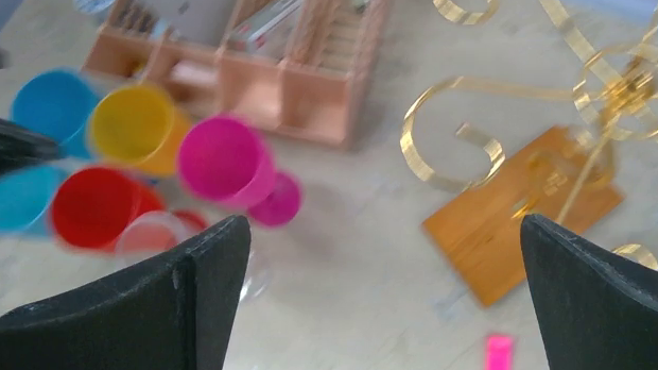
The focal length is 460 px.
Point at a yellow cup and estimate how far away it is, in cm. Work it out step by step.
Position in the image: (138, 127)
Endpoints: (93, 110), (181, 140)
Apparent size = sqrt((181 - 93)^2 + (140 - 110)^2) = 93 px
Real size ≈ 9.1 cm
Distance from the camera = focal length * real size / apparent size = 460 * 9.1 / 93 = 45.0 cm
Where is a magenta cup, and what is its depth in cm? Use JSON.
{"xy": [229, 174], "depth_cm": 49.9}
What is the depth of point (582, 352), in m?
0.10
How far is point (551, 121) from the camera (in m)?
0.59
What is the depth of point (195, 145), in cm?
44.3
